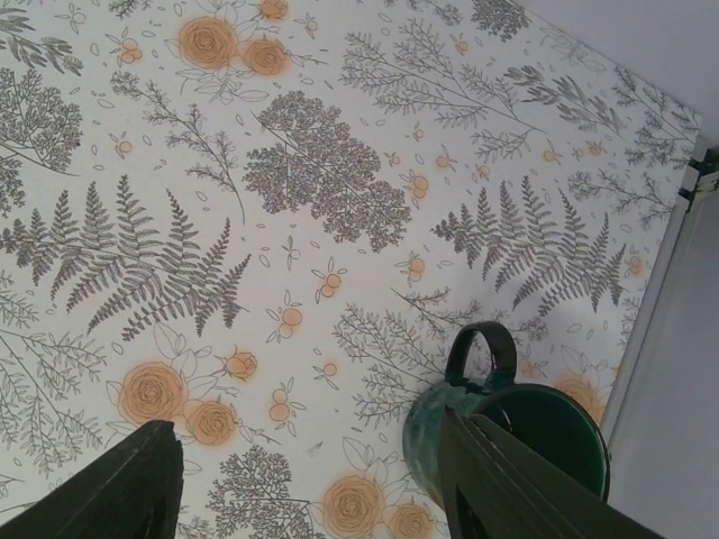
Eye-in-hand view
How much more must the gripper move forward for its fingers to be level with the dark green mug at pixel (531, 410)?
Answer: Roughly 14.3 centimetres.
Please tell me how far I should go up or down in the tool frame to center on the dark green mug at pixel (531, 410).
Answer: 11.4 centimetres down.
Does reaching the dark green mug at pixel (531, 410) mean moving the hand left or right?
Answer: Right.
